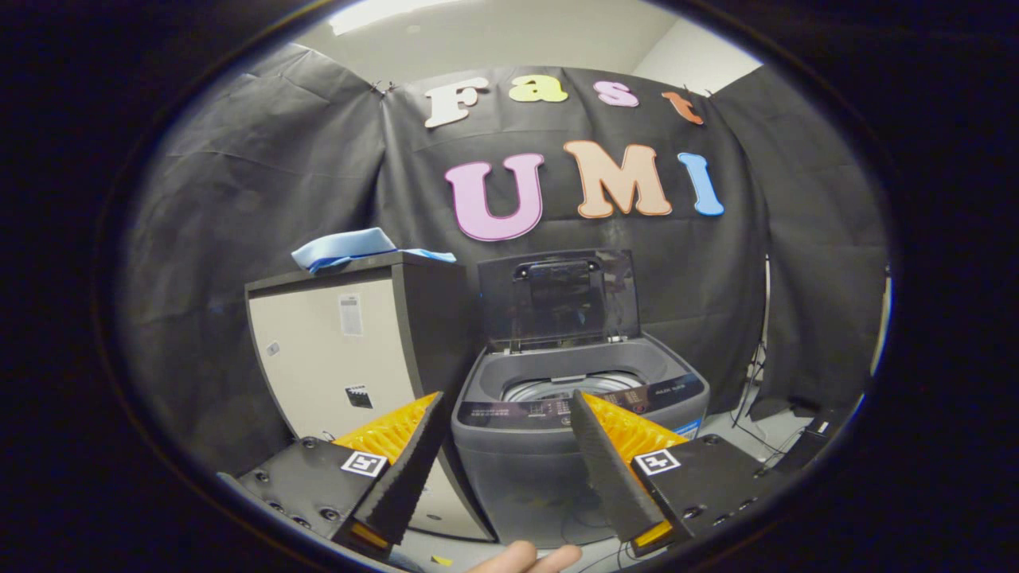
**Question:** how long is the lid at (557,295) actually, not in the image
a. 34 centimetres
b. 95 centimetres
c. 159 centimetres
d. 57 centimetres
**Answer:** a

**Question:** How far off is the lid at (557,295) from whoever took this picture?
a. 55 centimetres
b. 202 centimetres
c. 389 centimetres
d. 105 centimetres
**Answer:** a

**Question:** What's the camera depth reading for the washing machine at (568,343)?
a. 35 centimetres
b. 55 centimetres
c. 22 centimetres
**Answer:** b

